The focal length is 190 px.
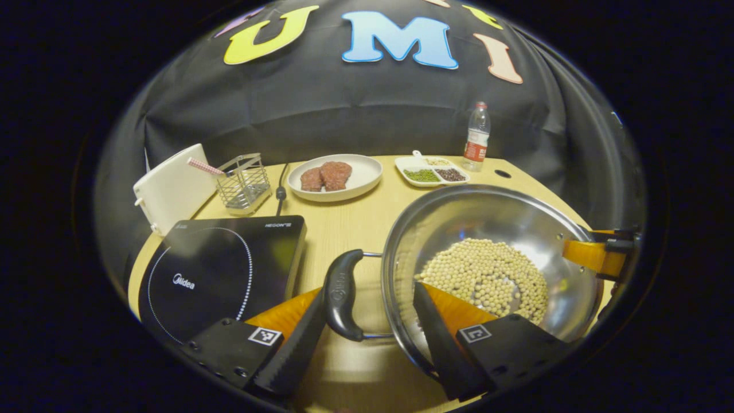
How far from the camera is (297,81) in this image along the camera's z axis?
0.370 meters

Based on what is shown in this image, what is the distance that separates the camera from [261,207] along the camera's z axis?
1.122ft

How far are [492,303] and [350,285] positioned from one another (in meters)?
0.162

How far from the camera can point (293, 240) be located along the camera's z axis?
19.2cm

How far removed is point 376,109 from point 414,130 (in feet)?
0.442

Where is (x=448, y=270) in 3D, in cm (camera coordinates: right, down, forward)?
(9.4, 8.0, 19.0)

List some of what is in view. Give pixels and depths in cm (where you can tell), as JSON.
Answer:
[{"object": "wire basket", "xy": [243, 183]}, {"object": "black induction cooktop", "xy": [223, 267], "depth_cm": 15.0}, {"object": "cable", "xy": [281, 192]}, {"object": "water bottle", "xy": [476, 137]}, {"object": "white toaster", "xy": [171, 186]}, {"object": "wide steel pot", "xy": [470, 215], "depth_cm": 22.1}]

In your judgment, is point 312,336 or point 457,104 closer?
point 312,336

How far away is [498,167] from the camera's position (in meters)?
0.477

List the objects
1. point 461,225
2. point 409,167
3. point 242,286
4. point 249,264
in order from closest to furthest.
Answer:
1. point 242,286
2. point 249,264
3. point 461,225
4. point 409,167

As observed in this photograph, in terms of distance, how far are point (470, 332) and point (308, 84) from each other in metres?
0.616

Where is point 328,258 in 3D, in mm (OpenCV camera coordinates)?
(-52, 71, 227)

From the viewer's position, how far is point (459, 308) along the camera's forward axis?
3.74 inches

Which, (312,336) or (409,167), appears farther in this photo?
(409,167)

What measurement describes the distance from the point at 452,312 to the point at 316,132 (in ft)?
1.832

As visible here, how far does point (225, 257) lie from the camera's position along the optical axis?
16.1 centimetres

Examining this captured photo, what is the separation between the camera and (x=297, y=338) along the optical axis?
0.069 metres

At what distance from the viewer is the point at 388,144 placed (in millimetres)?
524
